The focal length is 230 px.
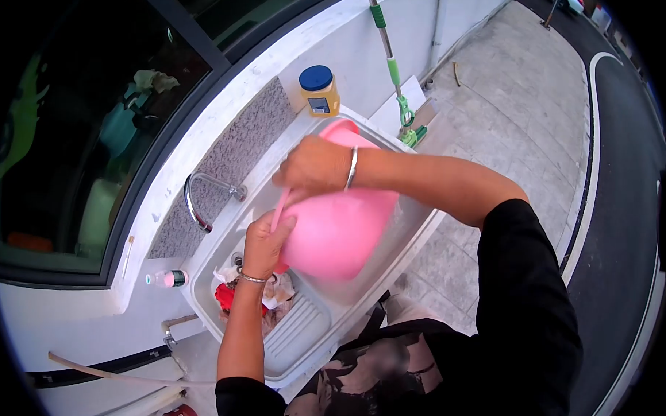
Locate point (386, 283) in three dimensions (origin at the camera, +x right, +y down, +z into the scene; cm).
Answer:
(13.8, 19.3, 54.1)

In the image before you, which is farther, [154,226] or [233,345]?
[154,226]

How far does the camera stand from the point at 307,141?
0.944 ft

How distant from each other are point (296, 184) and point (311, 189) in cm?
2.0

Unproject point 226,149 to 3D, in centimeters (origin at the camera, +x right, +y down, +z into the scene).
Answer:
(-27.0, -15.2, 51.3)

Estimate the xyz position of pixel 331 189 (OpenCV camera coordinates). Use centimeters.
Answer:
(-0.1, -2.4, 28.6)

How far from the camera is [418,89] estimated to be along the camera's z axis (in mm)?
1235

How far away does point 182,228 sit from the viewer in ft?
1.75

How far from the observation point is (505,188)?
0.695 feet

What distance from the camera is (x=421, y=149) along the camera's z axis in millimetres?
1297

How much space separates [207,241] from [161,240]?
7.50 inches

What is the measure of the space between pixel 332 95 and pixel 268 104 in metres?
0.18

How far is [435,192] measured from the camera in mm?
248

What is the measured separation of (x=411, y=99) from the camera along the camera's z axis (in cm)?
124.5

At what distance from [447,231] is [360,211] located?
123.8cm

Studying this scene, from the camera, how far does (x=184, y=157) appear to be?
506 millimetres

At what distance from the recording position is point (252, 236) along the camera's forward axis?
31.5 cm

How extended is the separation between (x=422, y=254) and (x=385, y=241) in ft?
2.41

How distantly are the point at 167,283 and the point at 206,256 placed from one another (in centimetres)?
17.3
